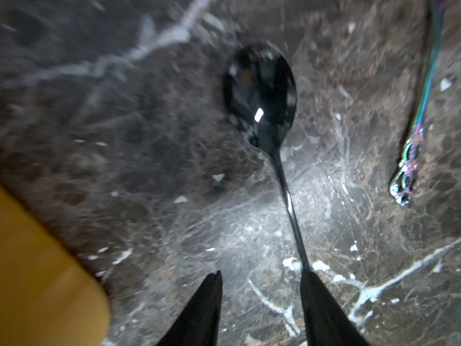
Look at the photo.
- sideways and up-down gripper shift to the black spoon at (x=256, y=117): 0.1 cm left, 6.4 cm up
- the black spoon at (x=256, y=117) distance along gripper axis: 4.5 cm
